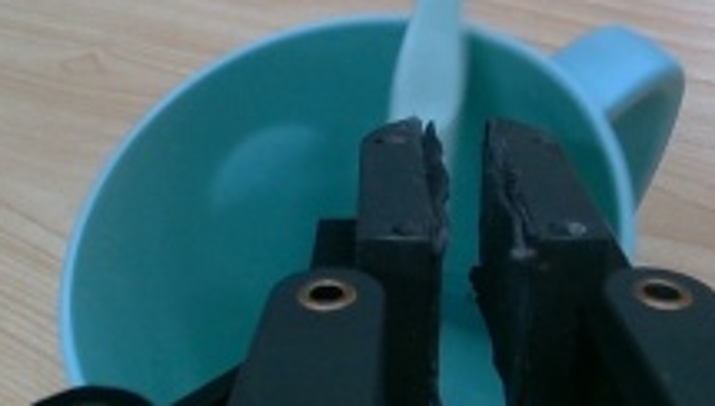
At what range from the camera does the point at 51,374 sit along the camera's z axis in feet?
0.72

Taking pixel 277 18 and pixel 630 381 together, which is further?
pixel 277 18

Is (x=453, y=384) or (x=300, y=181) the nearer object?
(x=300, y=181)

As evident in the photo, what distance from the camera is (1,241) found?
0.826ft

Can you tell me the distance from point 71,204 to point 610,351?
222mm

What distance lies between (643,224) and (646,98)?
0.09 metres

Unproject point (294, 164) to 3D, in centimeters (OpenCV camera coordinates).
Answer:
(-1.3, -0.9, 15.7)

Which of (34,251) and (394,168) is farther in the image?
(34,251)

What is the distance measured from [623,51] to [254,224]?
85mm

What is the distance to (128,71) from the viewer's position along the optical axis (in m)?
0.28

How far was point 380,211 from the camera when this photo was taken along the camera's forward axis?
0.268 ft

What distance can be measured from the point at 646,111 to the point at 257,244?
0.288ft

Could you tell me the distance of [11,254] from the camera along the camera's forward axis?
0.814 feet

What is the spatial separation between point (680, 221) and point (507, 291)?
0.14 meters

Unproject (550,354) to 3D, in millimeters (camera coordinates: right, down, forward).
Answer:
(21, 16, 78)

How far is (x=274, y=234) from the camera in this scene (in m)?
0.17

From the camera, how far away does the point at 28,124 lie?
10.99 inches

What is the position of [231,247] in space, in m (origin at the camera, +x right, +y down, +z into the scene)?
(-0.027, 0.009, 0.161)

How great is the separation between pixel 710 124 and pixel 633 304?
0.17m

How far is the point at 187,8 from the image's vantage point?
0.971 feet

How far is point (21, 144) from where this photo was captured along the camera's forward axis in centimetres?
27.4

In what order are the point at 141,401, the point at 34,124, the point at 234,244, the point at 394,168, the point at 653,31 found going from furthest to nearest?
1. the point at 34,124
2. the point at 653,31
3. the point at 234,244
4. the point at 394,168
5. the point at 141,401

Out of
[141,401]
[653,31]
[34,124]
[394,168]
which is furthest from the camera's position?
[34,124]
